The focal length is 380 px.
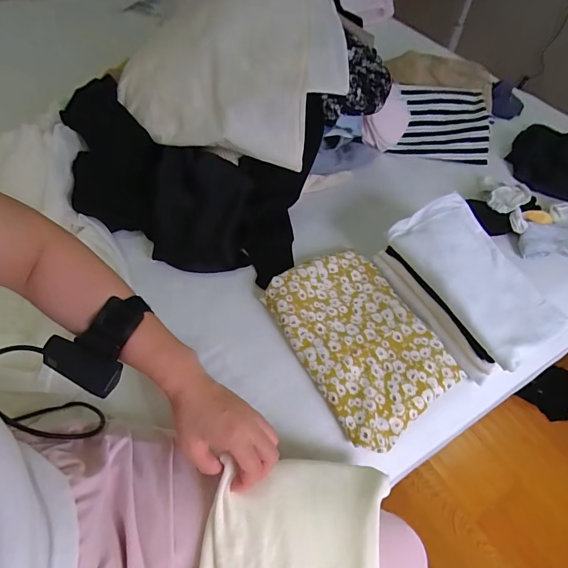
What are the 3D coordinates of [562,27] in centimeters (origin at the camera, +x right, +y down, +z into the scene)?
(111.3, -102.0, 156.4)

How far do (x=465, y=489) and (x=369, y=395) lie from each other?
607 millimetres

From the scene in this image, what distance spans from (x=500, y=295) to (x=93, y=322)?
0.520 m

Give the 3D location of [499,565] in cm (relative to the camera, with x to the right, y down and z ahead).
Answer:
(47.6, 62.3, 80.2)

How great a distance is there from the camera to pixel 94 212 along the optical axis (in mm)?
640

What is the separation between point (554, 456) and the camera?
95.3cm

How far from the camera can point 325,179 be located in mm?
773

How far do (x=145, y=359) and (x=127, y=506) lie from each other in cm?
14.0

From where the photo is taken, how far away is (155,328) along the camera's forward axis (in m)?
0.376

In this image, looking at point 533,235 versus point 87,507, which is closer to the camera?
point 87,507

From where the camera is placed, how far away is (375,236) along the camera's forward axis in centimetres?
77.1

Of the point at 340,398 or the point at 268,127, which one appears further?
the point at 268,127

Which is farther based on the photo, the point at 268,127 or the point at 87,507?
the point at 268,127

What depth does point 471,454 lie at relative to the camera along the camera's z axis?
925mm

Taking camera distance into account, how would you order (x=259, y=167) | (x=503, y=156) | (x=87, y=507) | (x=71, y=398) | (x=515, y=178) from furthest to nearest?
1. (x=503, y=156)
2. (x=515, y=178)
3. (x=259, y=167)
4. (x=71, y=398)
5. (x=87, y=507)

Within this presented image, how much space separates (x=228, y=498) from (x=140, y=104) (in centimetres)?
65.1

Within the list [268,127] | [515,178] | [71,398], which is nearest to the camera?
[71,398]

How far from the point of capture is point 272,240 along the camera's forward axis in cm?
68.9

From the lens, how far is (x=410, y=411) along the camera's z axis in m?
0.495

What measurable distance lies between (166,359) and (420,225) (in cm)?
42.9

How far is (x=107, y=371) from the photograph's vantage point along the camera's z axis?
1.154ft

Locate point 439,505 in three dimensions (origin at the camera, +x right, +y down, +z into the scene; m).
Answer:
(0.369, 0.528, 0.872)

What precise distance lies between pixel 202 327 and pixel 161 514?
0.861 ft
